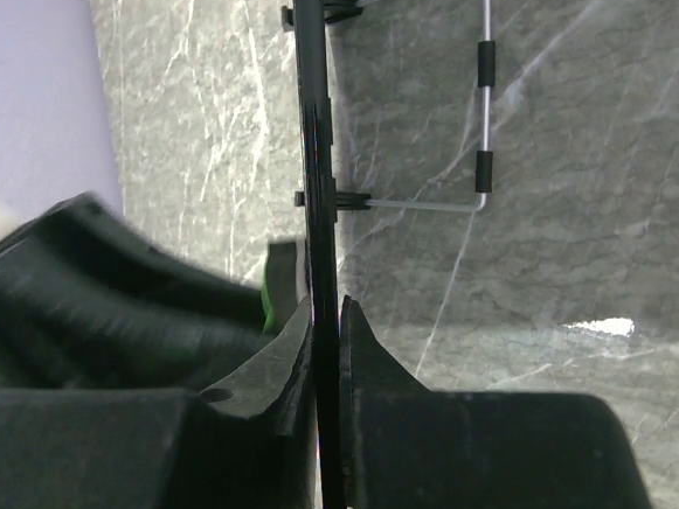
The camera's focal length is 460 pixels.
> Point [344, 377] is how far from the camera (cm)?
8.5 centimeters.
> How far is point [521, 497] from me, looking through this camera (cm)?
2.9 centimeters.
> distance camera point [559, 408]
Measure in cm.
3.2 centimeters.
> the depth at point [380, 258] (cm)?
38.0 centimeters.
